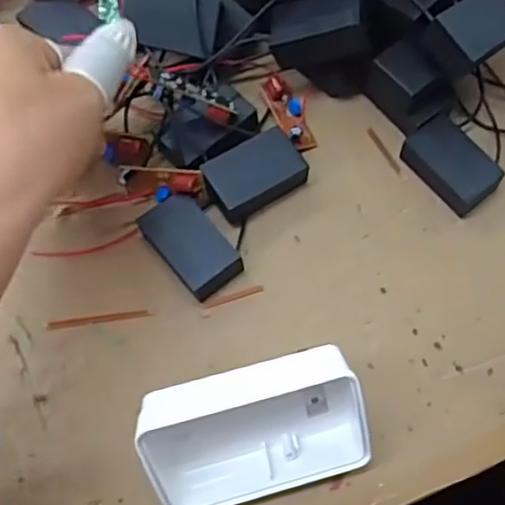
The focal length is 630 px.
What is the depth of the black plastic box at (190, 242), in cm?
31.6
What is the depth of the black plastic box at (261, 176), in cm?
32.6
